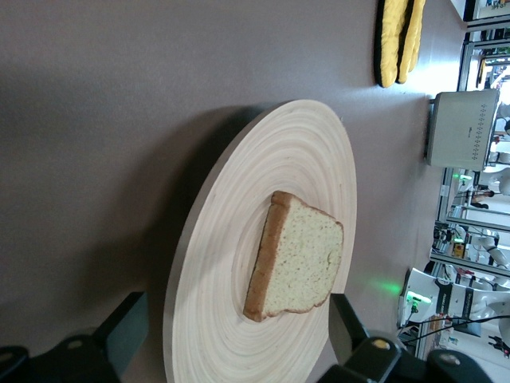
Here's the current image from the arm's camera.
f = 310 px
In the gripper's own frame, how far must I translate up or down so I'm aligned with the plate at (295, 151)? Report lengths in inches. 3.6 inches up
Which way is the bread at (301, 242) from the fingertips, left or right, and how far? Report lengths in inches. 2.1 inches to the right
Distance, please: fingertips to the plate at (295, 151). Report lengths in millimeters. around 166 millimeters
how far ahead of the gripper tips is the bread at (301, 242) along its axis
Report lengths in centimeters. around 14.2 centimeters
